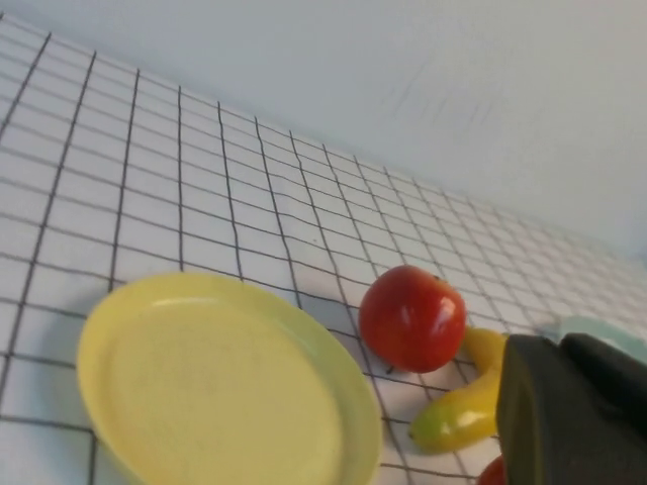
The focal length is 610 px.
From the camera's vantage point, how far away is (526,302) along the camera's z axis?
0.639m

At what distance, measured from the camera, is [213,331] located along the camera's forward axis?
39.6 cm

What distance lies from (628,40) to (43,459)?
0.776 m

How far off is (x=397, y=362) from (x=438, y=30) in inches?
17.43

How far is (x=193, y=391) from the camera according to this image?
1.150ft

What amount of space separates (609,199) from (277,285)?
65.1 cm

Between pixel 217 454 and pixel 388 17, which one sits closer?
pixel 217 454

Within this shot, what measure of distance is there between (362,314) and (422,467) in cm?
11.6

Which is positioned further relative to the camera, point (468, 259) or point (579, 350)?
point (468, 259)

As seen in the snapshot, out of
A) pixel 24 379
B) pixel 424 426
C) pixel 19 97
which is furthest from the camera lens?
pixel 19 97

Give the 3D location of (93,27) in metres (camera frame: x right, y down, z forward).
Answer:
(-0.232, -0.229, 0.631)

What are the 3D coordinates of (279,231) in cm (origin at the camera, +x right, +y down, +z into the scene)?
(-3.4, -1.6, 51.8)

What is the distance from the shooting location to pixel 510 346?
4.27 inches

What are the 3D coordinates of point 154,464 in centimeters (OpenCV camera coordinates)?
(-7.9, 10.2, 29.4)

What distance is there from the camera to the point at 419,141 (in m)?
0.792

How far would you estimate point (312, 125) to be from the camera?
2.434 ft

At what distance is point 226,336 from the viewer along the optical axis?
396mm

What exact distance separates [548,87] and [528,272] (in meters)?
0.249

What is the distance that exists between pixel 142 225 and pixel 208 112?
23.8cm

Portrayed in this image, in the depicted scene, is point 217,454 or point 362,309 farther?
point 362,309

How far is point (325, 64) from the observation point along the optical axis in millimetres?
703

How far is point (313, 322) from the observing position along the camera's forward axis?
42.3 centimetres

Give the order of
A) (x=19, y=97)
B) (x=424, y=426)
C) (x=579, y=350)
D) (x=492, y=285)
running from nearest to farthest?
(x=579, y=350), (x=424, y=426), (x=19, y=97), (x=492, y=285)
